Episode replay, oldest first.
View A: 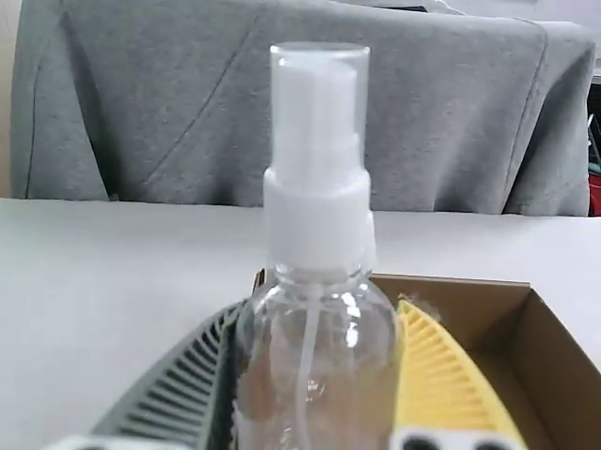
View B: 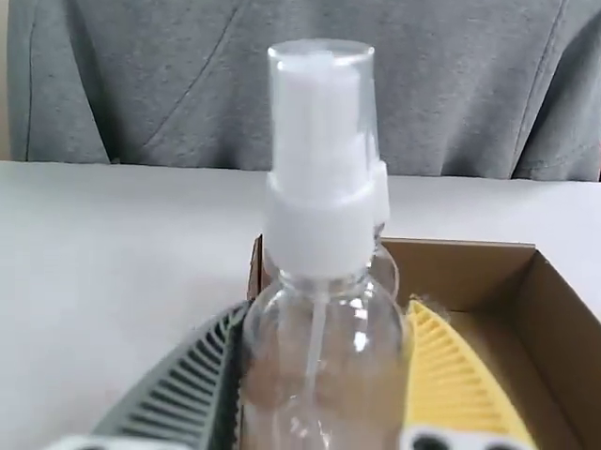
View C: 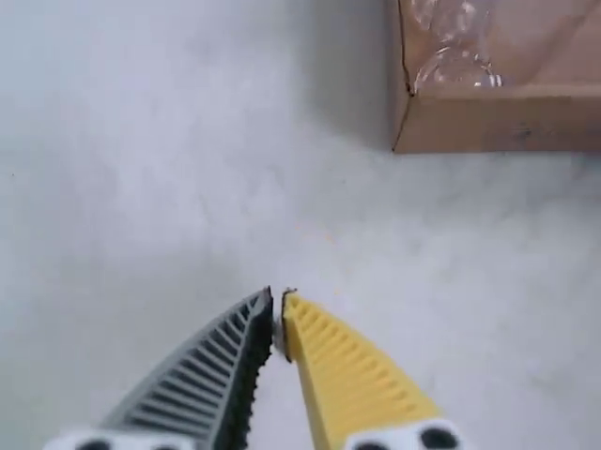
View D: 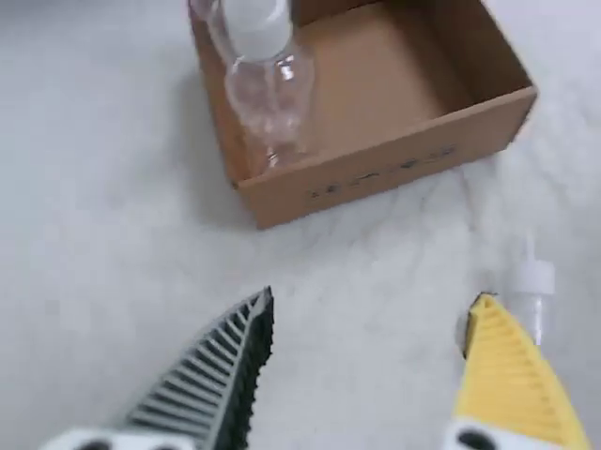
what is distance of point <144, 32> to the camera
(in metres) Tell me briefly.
Maybe 0.328m.

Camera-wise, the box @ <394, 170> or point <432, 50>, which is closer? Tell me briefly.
Looks like the box @ <394, 170>.

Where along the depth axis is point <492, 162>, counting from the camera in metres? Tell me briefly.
Point <492, 162> sits about 0.248m away.

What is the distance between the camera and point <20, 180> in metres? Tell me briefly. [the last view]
Roughly 0.284m.

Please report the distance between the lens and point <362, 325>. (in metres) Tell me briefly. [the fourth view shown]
0.220m from the camera.

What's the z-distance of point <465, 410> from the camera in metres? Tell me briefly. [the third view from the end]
Roughly 0.083m.

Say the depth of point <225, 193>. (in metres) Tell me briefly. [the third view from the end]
0.350m from the camera.

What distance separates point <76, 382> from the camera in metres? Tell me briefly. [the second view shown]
The depth is 0.201m.

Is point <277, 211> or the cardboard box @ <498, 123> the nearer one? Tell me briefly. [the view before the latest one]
Should be the cardboard box @ <498, 123>.

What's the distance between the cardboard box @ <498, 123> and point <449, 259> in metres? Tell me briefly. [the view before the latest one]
Close to 0.055m.

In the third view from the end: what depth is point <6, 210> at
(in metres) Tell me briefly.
Somewhere near 0.302m.

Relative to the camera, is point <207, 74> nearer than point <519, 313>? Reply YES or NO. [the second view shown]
NO

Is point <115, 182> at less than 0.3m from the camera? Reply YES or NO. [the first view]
NO

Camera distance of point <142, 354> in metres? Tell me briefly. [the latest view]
Somewhere near 0.228m.

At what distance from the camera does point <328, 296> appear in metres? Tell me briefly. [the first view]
Roughly 0.095m.

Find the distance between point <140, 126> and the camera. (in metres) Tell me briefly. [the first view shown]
About 0.360m.

